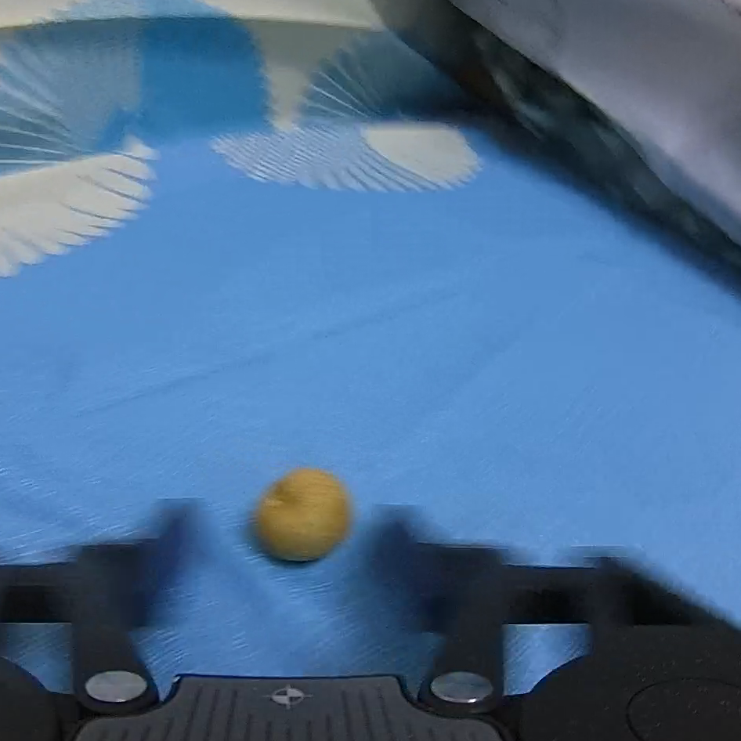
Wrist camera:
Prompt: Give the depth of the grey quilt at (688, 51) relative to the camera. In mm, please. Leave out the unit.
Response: 316

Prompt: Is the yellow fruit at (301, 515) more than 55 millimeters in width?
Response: Nope

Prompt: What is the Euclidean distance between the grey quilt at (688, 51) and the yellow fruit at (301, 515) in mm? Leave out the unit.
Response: 447

